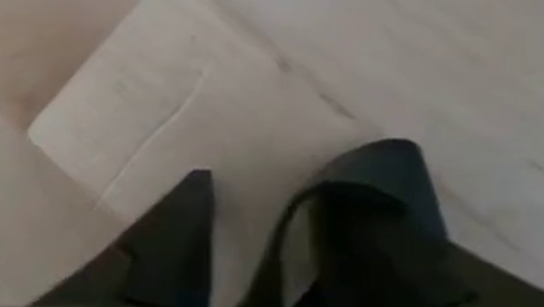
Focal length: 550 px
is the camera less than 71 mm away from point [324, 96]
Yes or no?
no
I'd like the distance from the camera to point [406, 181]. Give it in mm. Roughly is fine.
106 mm
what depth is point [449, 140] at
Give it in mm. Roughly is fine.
116 mm
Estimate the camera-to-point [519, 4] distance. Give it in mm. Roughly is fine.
117 mm
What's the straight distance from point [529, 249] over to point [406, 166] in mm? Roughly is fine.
31 mm
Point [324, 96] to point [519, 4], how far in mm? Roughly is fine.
45 mm
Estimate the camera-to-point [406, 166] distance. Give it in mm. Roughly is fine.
110 mm
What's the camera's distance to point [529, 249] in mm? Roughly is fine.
118 mm
